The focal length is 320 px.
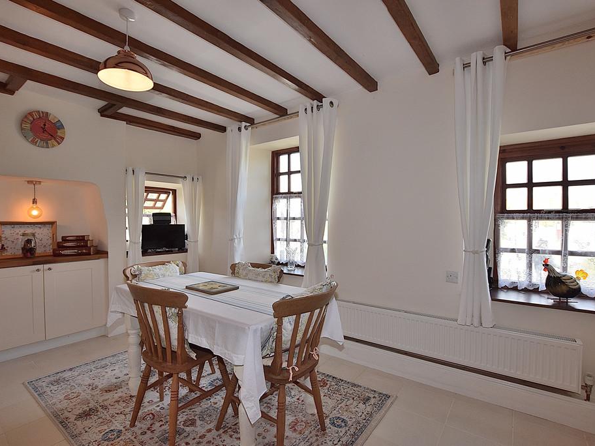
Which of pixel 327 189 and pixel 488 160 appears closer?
pixel 488 160

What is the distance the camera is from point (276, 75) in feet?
9.38

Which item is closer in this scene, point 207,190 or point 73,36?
point 73,36

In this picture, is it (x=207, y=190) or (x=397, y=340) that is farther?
(x=207, y=190)

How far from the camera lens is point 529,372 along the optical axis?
2401 mm

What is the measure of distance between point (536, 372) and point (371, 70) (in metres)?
2.75

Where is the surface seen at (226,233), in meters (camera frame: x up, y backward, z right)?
(-0.15, -4.64, -1.02)

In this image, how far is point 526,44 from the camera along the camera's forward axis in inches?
98.1

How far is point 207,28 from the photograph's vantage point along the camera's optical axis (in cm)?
219

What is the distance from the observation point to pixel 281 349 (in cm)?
185

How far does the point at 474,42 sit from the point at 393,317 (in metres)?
2.35

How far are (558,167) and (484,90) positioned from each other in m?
0.94

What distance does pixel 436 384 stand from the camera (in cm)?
280

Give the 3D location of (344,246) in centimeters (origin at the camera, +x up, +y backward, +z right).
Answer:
(-25, -345, 50)

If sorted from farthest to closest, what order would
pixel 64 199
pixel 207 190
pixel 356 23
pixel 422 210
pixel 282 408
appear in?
pixel 207 190, pixel 64 199, pixel 422 210, pixel 356 23, pixel 282 408

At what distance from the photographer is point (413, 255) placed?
3.00 meters

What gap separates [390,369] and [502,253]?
4.79ft

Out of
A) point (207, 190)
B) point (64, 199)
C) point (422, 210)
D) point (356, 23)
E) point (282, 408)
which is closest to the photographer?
point (282, 408)

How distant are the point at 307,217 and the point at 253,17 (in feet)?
6.44

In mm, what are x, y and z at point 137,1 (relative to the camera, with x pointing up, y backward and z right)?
(1266, -1829, -913)

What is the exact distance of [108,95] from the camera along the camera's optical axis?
3303mm

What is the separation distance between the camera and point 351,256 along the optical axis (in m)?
3.40

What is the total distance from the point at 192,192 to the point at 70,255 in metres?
1.79
